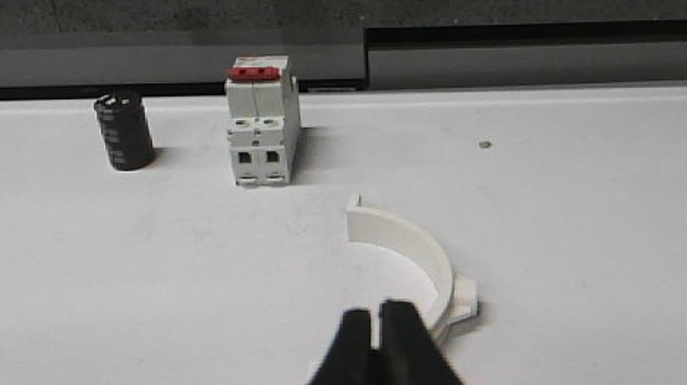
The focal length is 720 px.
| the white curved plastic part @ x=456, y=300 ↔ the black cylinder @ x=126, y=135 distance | 10.0 inches |
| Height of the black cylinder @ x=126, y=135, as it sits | 1.8 inches |
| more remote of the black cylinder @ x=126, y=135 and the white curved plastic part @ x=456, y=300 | the black cylinder |
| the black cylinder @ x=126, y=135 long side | 2.0 inches |
